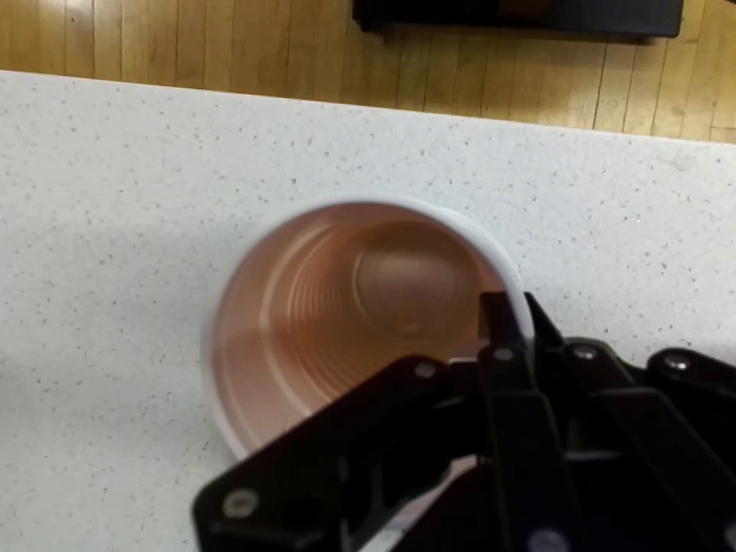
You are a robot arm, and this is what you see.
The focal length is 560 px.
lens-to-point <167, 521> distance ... 38.7 cm.
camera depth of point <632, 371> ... 12.3 cm.
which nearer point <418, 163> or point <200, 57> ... Point <418, 163>.
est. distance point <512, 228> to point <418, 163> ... 6.9 cm.
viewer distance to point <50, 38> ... 124.6 cm.
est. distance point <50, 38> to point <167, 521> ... 121.4 cm.
